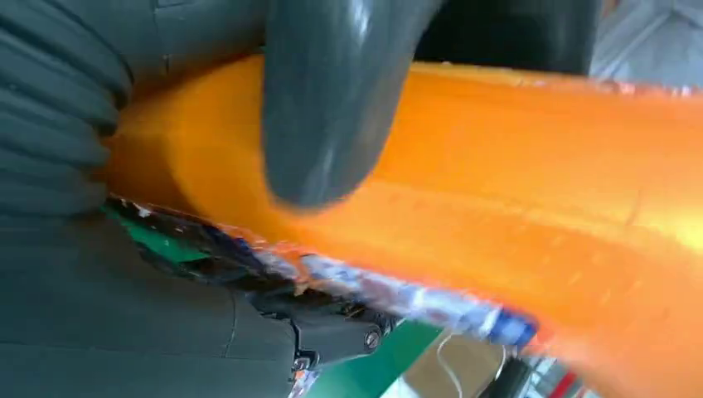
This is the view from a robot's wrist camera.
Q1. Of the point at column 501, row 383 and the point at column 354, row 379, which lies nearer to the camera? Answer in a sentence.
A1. The point at column 354, row 379 is nearer.

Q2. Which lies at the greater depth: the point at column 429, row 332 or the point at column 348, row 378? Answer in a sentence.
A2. I'd go with the point at column 429, row 332.

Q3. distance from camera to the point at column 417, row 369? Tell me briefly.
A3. Depth: 28 in.

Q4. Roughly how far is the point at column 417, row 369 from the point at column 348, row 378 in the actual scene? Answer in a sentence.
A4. I get 8 in.

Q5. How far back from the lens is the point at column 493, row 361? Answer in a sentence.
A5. It's 27 in away.

